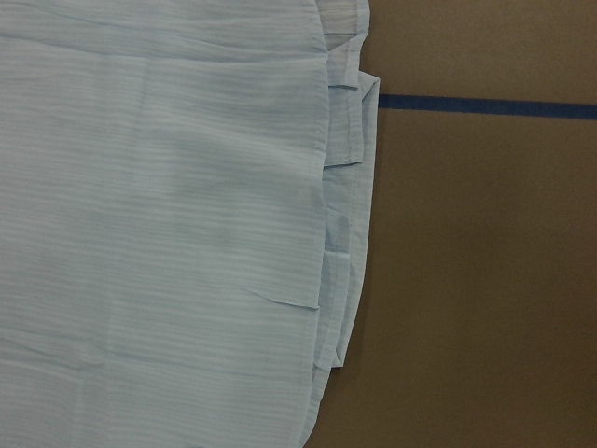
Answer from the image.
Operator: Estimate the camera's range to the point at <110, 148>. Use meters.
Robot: 0.329 meters.
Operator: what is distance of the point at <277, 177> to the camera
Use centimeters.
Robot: 31.0 centimeters.
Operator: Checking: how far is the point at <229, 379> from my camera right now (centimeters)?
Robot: 31.0 centimeters.
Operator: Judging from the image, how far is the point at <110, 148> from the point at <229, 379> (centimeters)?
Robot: 19.4 centimeters.
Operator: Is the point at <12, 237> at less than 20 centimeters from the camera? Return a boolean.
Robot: False
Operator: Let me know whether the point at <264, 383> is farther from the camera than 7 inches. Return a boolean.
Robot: True
